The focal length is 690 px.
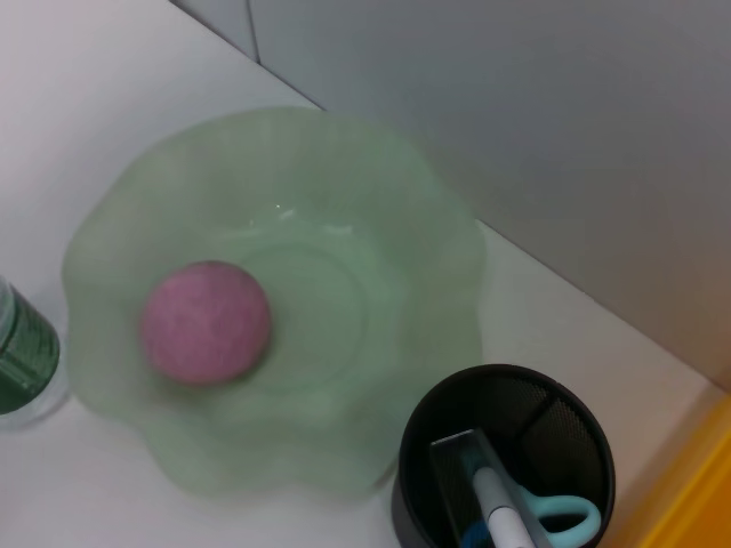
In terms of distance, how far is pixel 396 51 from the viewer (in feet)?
1.187

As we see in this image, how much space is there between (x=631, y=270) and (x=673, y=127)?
102 millimetres

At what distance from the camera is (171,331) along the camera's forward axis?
0.334m

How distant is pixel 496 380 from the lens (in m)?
0.290

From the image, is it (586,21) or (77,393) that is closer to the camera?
(586,21)

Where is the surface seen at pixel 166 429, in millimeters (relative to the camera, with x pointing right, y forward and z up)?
(-95, 321, -71)

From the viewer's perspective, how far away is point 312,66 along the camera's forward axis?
431 mm

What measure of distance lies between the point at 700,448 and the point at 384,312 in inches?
7.16

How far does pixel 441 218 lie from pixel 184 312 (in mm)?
142

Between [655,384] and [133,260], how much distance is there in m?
0.292

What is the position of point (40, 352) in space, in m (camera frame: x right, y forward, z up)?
(-0.158, 0.332, -0.036)

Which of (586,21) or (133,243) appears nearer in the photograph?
(586,21)

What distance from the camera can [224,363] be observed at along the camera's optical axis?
342 millimetres

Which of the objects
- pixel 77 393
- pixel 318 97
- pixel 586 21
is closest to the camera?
pixel 586 21

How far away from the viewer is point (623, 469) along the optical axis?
0.365 m

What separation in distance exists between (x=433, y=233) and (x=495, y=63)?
97mm

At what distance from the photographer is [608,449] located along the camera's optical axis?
269mm

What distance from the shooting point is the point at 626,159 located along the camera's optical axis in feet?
1.018

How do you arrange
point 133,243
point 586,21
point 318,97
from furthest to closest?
point 318,97 > point 133,243 > point 586,21

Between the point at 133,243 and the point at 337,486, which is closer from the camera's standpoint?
the point at 337,486

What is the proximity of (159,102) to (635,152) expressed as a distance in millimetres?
308

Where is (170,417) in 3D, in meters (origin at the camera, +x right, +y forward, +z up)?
(-0.096, 0.331, -0.067)

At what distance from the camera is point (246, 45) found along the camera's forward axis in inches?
18.59
